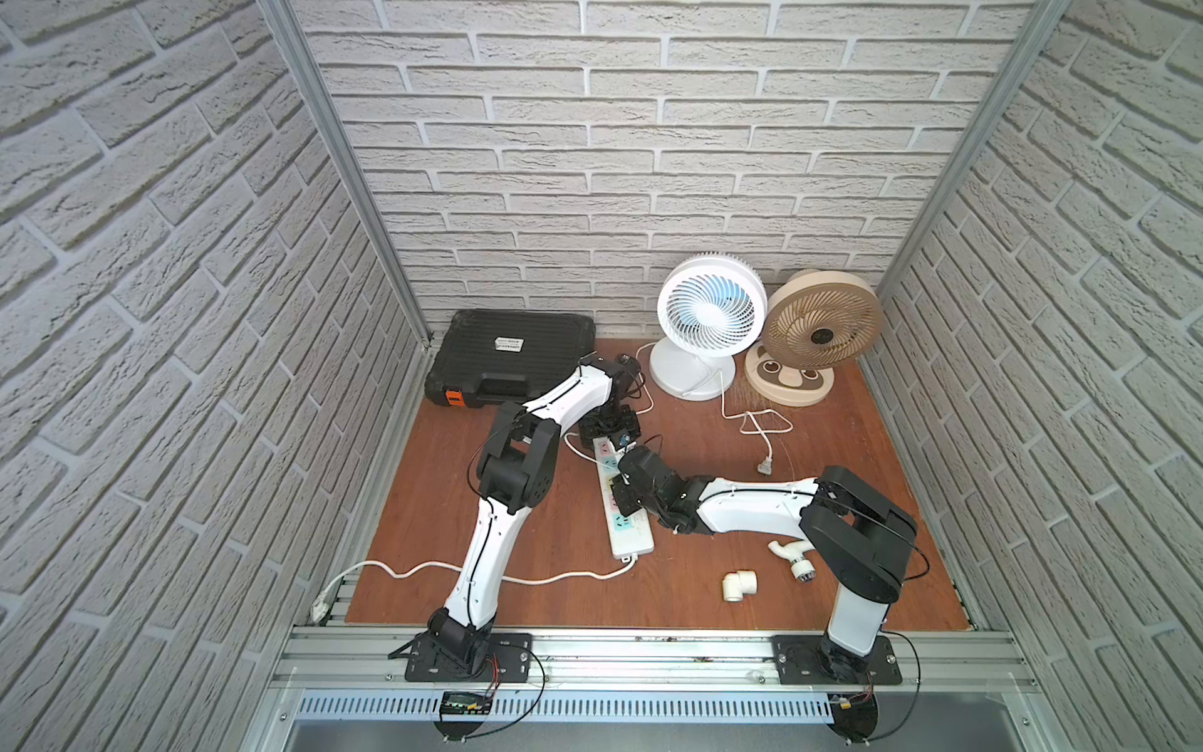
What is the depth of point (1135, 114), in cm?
58.8
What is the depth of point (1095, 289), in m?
0.635
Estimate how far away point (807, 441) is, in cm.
103.1
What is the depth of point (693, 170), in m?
0.917
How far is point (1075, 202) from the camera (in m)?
0.664
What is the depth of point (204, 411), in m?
0.596
